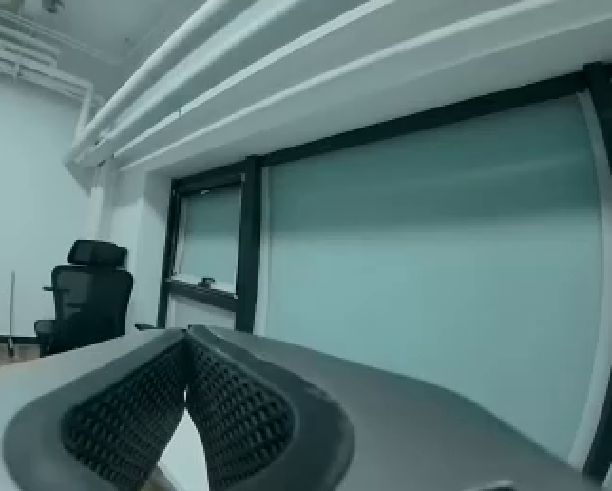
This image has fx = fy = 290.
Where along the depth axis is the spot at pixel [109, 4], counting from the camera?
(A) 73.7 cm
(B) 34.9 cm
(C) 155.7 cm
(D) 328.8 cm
(C) 155.7 cm
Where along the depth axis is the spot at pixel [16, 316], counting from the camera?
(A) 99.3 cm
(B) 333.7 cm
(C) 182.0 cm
(C) 182.0 cm
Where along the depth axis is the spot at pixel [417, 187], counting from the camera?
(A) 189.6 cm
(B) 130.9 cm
(B) 130.9 cm
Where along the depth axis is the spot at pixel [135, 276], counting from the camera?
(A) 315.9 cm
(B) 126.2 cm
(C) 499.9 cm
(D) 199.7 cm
(D) 199.7 cm
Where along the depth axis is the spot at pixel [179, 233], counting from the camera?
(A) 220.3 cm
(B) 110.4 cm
(A) 220.3 cm
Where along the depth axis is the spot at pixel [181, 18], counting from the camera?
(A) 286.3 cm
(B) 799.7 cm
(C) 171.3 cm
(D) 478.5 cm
(C) 171.3 cm
